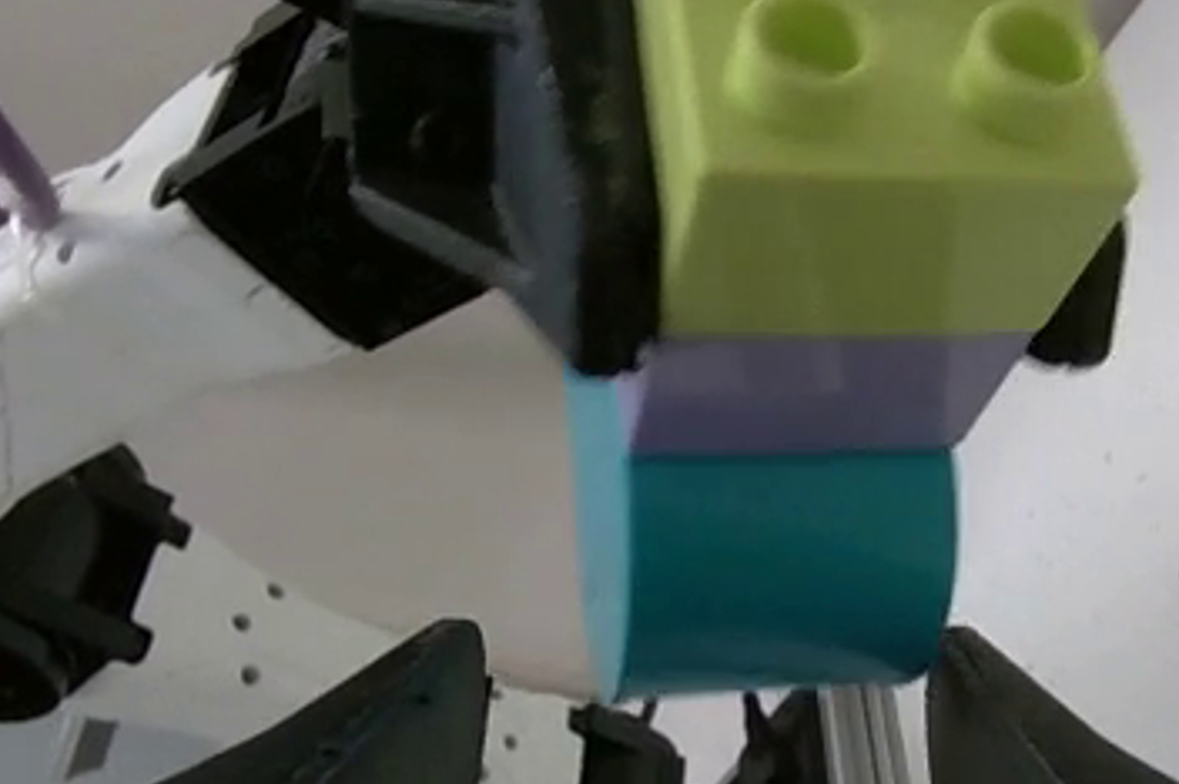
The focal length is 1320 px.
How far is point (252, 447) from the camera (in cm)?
80.3
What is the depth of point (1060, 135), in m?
0.091
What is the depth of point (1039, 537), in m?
0.559
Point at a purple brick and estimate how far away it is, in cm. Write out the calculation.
Position in the image: (711, 397)
Opposite edges: (621, 395), (989, 395)
Apparent span = 989 - 621 = 368 px
Real span ≈ 3.2 cm
Depth = focal length * real span / apparent span = 1320 * 3.2 / 368 = 11.5 cm
